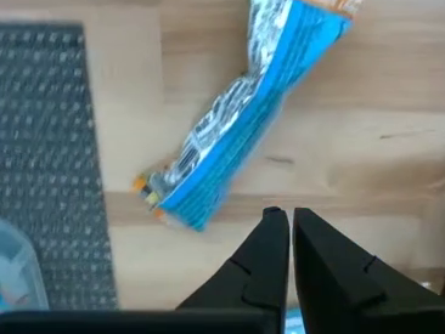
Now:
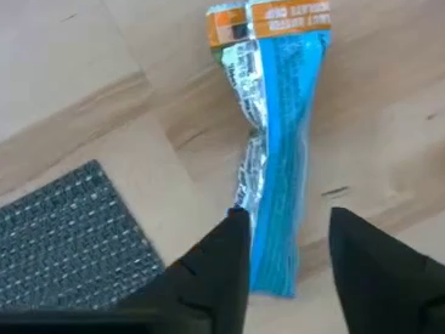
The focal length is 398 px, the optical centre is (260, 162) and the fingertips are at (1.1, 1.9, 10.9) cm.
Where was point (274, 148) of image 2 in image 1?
[260, 94]
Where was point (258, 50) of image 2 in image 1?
[288, 5]
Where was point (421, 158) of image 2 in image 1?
[359, 166]
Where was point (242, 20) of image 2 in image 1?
out of view
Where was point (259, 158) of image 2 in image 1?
[243, 96]
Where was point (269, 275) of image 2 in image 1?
[193, 203]
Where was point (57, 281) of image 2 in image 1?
out of view
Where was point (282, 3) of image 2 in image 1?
out of view
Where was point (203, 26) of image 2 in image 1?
out of view
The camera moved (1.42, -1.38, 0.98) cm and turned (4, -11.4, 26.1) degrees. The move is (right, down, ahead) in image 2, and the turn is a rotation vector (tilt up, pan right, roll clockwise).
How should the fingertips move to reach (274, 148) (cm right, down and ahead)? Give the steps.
Match in image 1: (260, 94)
Lens distortion: small
With the camera's turn undone = (260, 94) rotated by (-4, 11.4, -26.1) degrees = (313, 110)
Disparity in x = 313 − 274 = 39 px
Pixels from centre = 313 − 260 = 53 px
Depth = (focal length × move right − pixels from centre × move ahead) / disparity = (398 × 1.42 − 53 × 0.98) / 39 = (565.16 − 51.94) / 39 = 513.22 / 39 = 13.2 cm
Right of the camera = (x − centre x) × depth / focal length = (274 − 260) × 13.2 / 398 = 0.5 cm
Down from the camera = (y − centre y) × depth / focal length = (148 − 162) × 13.2 / 398 = -0.5 cm
From the fingertips = (right, down, depth) − fingertips = (0.5, -0.5, 13.2) − (1.1, 1.9, 10.9) = (-0.6, -2.4, 2.3) cm
Between the fingers? no
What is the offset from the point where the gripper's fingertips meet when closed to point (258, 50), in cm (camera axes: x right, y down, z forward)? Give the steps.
Match in image 1: (288, 5)
Lens distortion: small
With the camera's turn undone = (288, 5) rotated by (-4, 11.4, -26.1) degrees = (299, 19)
Disparity in x = 299 − 258 = 41 px
Pixels from centre = 299 − 260 = 39 px
Depth = (focal length × move right − pixels from centre × move ahead) / disparity = (398 × 1.42 − 39 × 0.98) / 41 = (565.16 − 38.22) / 41 = 526.94 / 41 = 12.9 cm
Right of the camera = (x − centre x) × depth / focal length = (258 − 260) × 12.9 / 398 = -0.1 cm
Down from the camera = (y − centre y) × depth / focal length = (50 − 162) × 12.9 / 398 = -3.6 cm
From the fingertips = (right, down, depth) − fingertips = (-0.1, -3.6, 12.9) − (1.1, 1.9, 10.9) = (-1.2, -5.5, 2.0) cm
Between the fingers? no
